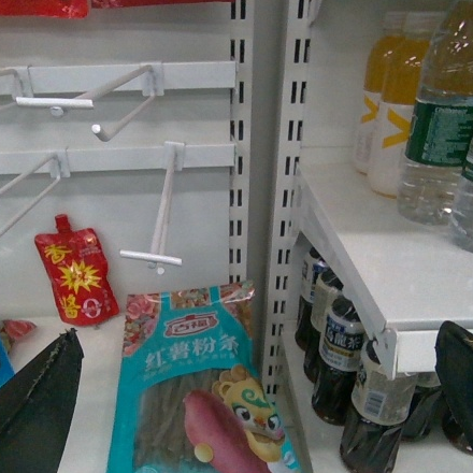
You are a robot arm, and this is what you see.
<question>Give me the width of the red pouch at (72, 256), please. Answer in a sentence.</question>
<answer>The real-world width of the red pouch at (72, 256) is close to 8.5 cm.</answer>
<question>Which one is deeper in the image, the red pouch at (72, 256) or the teal noodle packet at (199, 433)? Answer in a sentence.</question>
<answer>Of the teal noodle packet at (199, 433) and the red pouch at (72, 256), the one with the larger depth is the red pouch.</answer>
